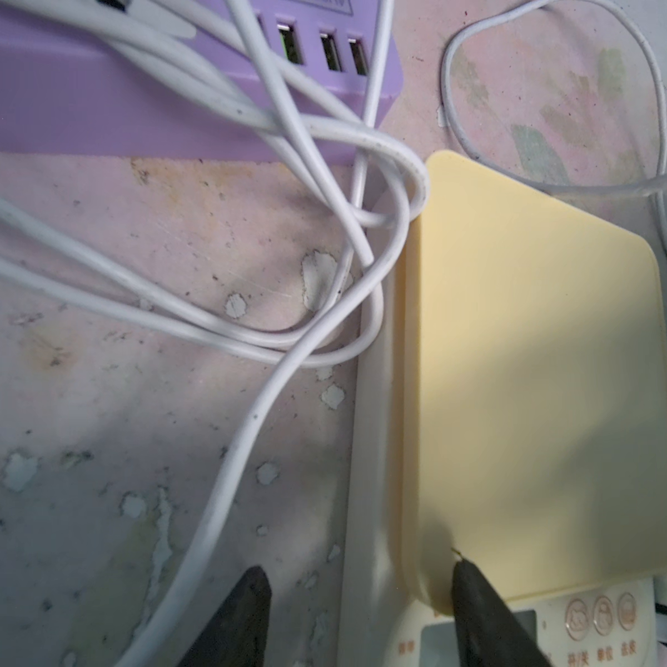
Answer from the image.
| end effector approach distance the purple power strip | 3.0 centimetres |
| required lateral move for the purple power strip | left |
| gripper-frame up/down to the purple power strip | 10.1 centimetres up |
